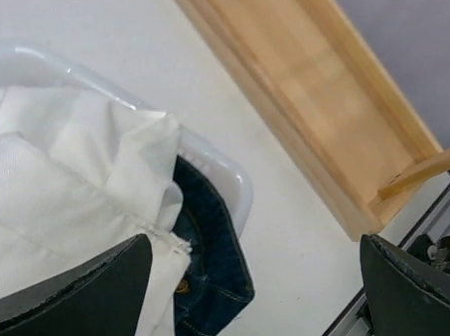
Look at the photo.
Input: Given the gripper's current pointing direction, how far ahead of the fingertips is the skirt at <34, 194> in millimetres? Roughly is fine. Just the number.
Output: 66
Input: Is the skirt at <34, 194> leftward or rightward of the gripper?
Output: left
